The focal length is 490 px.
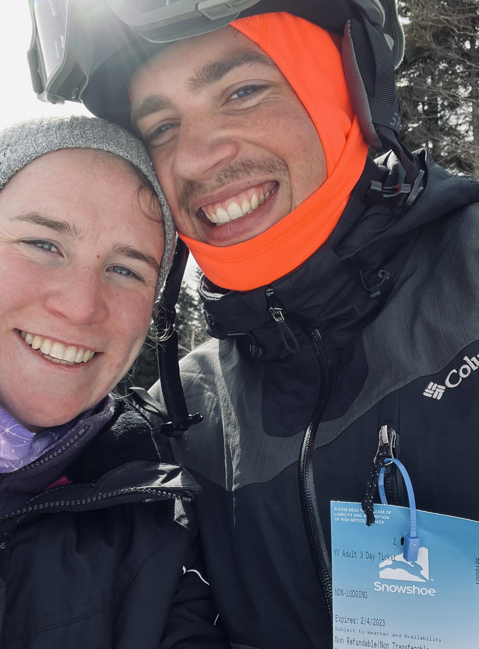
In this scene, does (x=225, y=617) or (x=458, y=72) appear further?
(x=458, y=72)

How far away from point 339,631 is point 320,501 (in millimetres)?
369

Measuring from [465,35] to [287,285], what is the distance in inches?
464

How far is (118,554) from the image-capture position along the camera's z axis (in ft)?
4.88

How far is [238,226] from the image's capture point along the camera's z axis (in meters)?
1.81

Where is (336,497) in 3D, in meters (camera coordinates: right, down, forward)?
(0.30, 0.53, 1.53)

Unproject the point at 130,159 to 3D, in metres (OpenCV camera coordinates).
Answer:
(-0.39, -0.59, 1.77)

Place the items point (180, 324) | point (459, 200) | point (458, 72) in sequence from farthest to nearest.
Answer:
point (180, 324)
point (458, 72)
point (459, 200)

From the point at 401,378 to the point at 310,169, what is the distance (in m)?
0.78

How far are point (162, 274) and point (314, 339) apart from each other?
66cm

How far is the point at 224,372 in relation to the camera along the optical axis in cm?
213

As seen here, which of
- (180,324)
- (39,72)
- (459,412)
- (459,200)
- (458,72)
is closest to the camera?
(459,412)

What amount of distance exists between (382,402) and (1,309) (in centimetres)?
120

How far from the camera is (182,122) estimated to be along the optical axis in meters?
1.84

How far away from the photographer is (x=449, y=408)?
1.41 metres

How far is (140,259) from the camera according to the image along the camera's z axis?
1734 mm

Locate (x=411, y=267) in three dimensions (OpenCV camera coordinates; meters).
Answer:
(0.59, -0.20, 1.70)

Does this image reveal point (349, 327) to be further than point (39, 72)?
No

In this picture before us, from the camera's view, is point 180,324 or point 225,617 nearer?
point 225,617

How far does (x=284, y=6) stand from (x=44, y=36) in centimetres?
98

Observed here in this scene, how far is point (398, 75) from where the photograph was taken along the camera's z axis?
40.0 ft

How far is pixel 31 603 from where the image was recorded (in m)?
1.34

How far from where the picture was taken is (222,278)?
185 cm
